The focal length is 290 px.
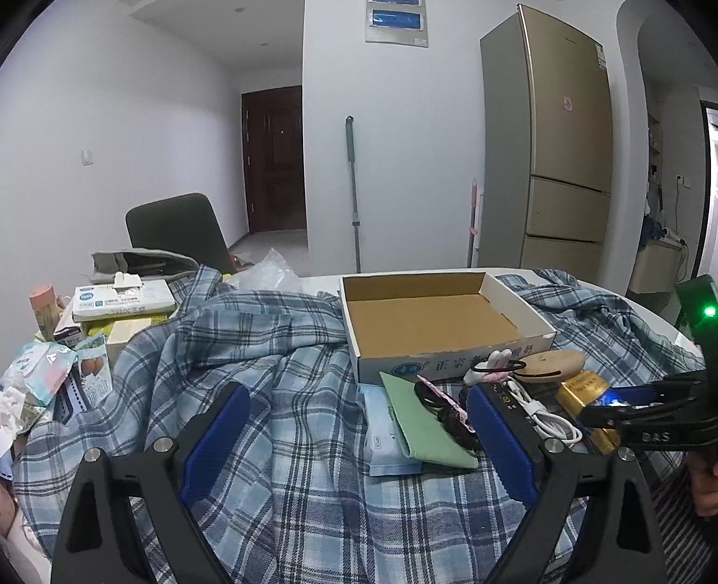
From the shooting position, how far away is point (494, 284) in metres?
0.410

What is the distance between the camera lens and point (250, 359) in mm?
284

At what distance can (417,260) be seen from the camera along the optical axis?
154.4 cm

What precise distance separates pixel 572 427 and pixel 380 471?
0.164 metres

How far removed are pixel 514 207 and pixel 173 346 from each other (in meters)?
1.293

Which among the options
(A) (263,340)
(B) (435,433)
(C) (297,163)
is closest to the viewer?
(B) (435,433)

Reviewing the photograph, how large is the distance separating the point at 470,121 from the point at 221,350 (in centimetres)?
154.4

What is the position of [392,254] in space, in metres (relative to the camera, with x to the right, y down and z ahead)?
(0.177, -0.203, 1.524)

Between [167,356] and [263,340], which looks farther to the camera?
[263,340]

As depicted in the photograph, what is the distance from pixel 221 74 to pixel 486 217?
11.189ft

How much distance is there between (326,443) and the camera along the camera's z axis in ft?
0.629

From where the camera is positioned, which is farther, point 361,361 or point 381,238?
point 381,238

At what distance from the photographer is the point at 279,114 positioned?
3327 mm

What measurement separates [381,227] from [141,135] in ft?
6.160

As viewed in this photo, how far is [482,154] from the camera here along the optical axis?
51.72 inches

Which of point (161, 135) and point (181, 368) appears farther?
point (161, 135)

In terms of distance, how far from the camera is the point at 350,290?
413mm

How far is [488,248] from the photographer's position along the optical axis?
1.403 m

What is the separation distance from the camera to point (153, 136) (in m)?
1.548

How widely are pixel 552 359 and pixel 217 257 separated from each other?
1002mm

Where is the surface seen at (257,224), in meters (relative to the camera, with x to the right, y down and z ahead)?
(-1.492, -1.002, 3.983)

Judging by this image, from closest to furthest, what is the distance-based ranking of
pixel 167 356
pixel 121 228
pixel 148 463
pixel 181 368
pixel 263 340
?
pixel 148 463 → pixel 167 356 → pixel 181 368 → pixel 263 340 → pixel 121 228

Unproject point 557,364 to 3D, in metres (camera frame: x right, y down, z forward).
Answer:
(0.199, 0.070, 0.231)
